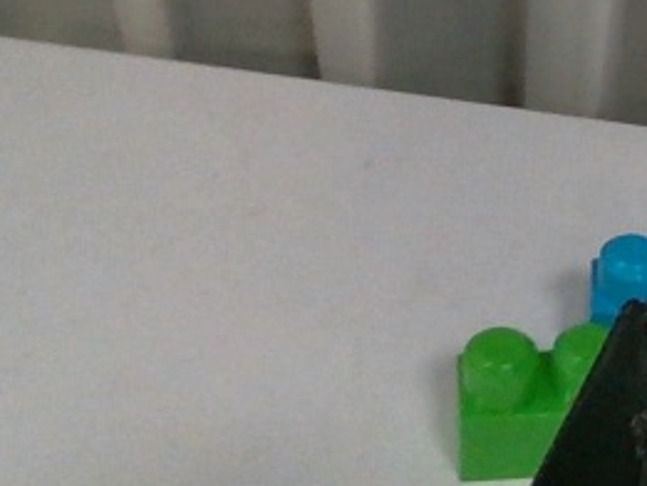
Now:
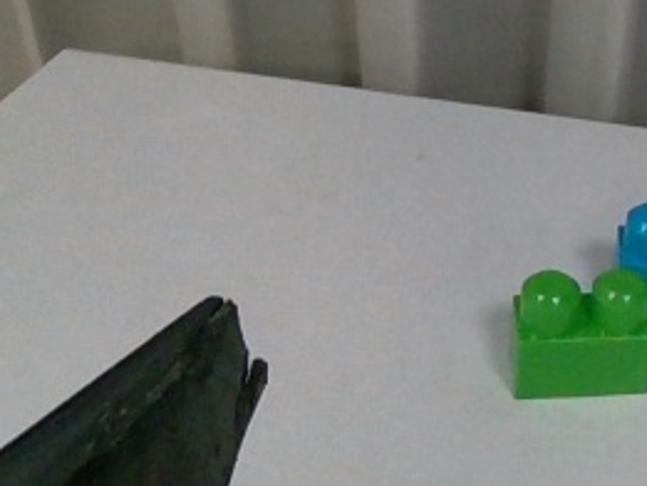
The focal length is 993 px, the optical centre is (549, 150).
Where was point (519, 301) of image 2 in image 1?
[463, 365]
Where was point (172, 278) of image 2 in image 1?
[55, 323]
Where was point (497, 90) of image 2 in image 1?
[469, 74]
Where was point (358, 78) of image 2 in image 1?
[313, 61]
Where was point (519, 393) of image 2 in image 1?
[465, 473]
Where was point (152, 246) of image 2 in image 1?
[42, 278]
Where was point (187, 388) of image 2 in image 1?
on the gripper
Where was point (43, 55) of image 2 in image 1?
out of view
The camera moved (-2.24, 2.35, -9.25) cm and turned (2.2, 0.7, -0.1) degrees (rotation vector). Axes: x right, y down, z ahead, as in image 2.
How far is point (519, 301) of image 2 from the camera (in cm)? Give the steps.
Match in image 1: (463, 365)
Lens distortion: small
Corrected for the turn = (463, 365) rotated by (-2.2, -0.7, 0.1) degrees = (450, 405)
Parallax in y = 405 - 301 = 104 px
Pixels from centre = 405 - 150 = 255 px
Depth = (focal length · move down - pixels from centre · move ahead) / parallax = (993 · 2.35 - 255 · (-9.25)) / 104 = (2333.55 - (-2358.75)) / 104 = 4692.3 / 104 = 45.1 cm
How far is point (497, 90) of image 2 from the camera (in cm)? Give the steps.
Match in image 1: (469, 74)
Lens distortion: small
Corrected for the turn = (469, 74) rotated by (-2.2, -0.7, 0.1) degrees = (457, 112)
Parallax in x = 457 - 497 = -40 px
Pixels from centre = 457 - 549 = -92 px
Depth = (focal length · move right - pixels from centre · move ahead) / parallax = (993 · (-2.24) - (-92) · (-9.25)) / (-40) = (-2224.32 - 851) / (-40) = -3075.32 / (-40) = 76.9 cm
